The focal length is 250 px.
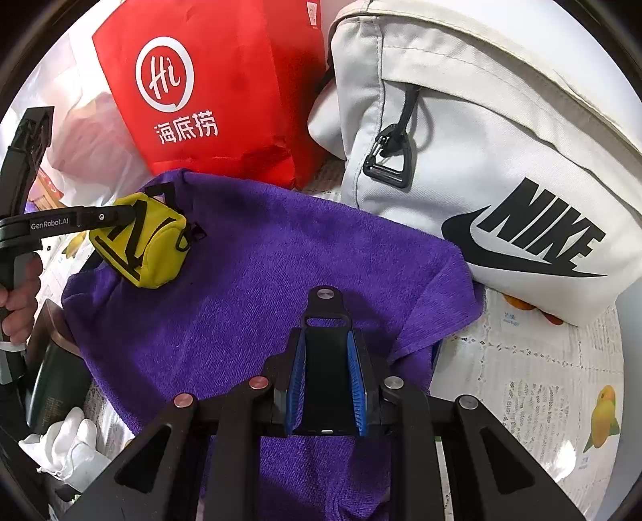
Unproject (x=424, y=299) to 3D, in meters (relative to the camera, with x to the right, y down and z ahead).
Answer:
(0.059, 0.016, 0.141)

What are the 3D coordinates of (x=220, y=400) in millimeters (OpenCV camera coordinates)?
(-36, 43, 71)

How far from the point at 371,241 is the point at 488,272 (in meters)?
0.088

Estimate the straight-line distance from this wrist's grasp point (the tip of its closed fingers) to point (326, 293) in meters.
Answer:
0.027

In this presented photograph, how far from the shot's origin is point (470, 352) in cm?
14.4

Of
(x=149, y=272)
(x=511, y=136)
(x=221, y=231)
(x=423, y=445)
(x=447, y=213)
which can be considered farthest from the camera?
(x=221, y=231)

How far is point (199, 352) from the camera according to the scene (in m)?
0.152

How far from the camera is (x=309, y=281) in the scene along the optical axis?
0.589ft

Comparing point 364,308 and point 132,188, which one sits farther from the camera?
point 132,188

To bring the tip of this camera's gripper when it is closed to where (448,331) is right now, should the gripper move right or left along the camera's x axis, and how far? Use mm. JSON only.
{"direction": "right", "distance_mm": 65}

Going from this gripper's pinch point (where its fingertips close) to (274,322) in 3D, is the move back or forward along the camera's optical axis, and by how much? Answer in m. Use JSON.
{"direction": "forward", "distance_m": 0.035}

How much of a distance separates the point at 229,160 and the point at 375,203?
0.490 ft

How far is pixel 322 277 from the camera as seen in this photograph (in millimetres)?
180

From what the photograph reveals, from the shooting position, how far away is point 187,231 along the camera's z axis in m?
0.185

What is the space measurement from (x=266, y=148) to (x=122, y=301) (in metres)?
0.200

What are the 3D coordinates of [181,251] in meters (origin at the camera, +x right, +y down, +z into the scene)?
(-0.122, -0.018, 0.183)

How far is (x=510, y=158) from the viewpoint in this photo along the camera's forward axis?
0.093 m

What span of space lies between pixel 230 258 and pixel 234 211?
5.1 centimetres

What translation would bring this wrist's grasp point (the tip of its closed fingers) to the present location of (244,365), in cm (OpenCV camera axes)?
(-5.5, 2.4, 1.8)

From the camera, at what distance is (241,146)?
19.3 cm

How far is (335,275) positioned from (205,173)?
0.184 metres

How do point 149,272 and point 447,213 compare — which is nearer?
point 447,213

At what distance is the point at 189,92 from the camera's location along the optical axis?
5.82 inches

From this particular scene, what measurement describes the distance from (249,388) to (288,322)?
0.092 metres

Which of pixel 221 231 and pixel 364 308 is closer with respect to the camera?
pixel 364 308

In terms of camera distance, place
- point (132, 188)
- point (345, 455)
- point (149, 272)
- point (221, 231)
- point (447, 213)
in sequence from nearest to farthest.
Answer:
point (345, 455) → point (447, 213) → point (149, 272) → point (221, 231) → point (132, 188)

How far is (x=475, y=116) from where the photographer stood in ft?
0.304
